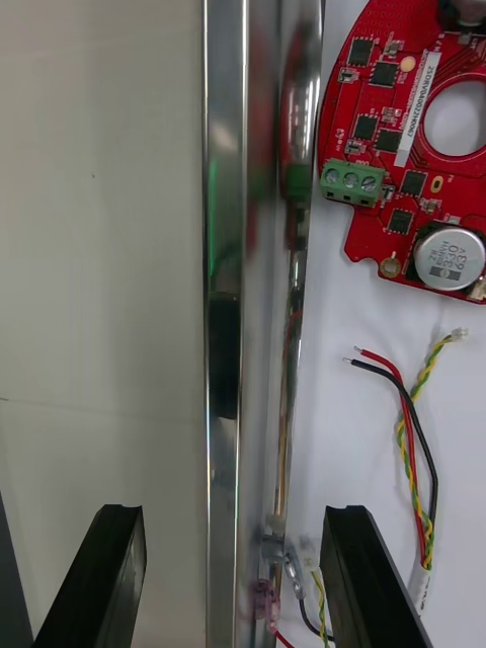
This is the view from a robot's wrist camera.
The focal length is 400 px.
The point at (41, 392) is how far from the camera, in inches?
Roughly 6.6 in.
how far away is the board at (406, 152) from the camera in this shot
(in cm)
Roughly 11.0 cm.
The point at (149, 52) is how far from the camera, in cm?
Roughly 12.1 cm.
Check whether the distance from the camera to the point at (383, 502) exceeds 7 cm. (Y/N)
Y.
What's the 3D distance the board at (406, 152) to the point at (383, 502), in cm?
Roughly 12.4 cm.
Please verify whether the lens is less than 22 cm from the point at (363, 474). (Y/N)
Y.
